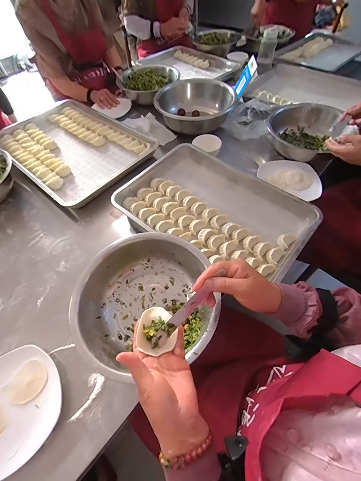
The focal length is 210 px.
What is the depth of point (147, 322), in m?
0.328
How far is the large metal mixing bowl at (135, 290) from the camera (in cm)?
45.5
